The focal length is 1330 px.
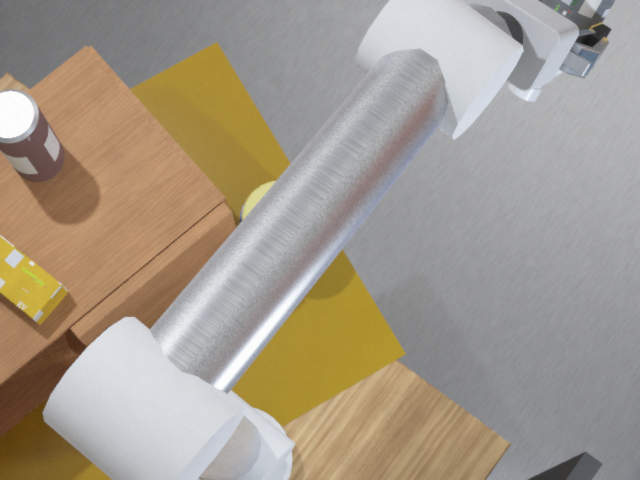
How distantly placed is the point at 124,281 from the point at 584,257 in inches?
53.11

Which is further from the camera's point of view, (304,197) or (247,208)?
(247,208)

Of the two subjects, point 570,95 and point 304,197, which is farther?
point 570,95

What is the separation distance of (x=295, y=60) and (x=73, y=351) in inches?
48.90

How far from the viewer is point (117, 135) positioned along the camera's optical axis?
136.6cm

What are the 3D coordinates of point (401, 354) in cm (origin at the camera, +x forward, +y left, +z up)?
(148.8, -9.1, -12.8)

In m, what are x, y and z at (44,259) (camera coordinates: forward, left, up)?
(1.335, 0.276, -0.020)

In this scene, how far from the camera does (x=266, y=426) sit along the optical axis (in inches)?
50.85

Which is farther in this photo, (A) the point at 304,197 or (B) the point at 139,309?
(B) the point at 139,309

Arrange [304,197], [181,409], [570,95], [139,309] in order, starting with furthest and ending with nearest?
[570,95]
[139,309]
[304,197]
[181,409]

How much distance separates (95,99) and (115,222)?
13.4cm

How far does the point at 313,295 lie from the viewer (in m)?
1.50

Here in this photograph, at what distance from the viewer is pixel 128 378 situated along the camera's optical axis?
80.1cm

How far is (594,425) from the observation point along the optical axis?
94.97 inches

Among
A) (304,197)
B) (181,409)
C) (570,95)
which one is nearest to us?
(181,409)

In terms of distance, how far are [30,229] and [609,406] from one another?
4.557 ft

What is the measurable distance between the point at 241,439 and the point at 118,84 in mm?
452

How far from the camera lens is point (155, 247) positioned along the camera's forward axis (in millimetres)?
1337

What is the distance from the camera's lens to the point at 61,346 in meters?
1.44

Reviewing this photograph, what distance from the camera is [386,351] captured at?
1.49 meters

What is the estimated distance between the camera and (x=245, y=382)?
58.31 inches

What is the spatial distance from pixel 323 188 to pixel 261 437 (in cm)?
44.8

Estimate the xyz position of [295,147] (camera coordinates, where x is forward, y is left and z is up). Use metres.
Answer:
(2.545, 0.047, 0.177)
